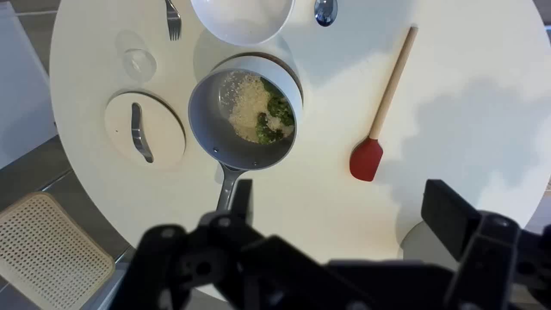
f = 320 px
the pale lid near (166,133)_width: 7.9 in.
